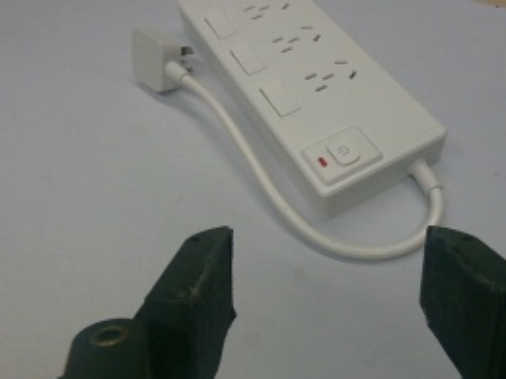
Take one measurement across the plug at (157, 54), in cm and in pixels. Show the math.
Real span ≈ 3.8 cm
Endpoints: (144, 83), (167, 36)
Span in the image = √((167 - 144)² + (83 - 36)²) = 52 px
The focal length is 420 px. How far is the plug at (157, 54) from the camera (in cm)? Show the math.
Distance = focal length × real span / span in the image = 420 × 3.8 / 52 = 30.7 cm
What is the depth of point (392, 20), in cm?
33.3
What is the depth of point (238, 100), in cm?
28.8
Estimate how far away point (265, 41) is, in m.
0.290
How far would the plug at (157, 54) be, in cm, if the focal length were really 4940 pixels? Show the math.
Distance = focal length × real span / span in the image = 4940 × 3.8 / 52 = 361.0 cm
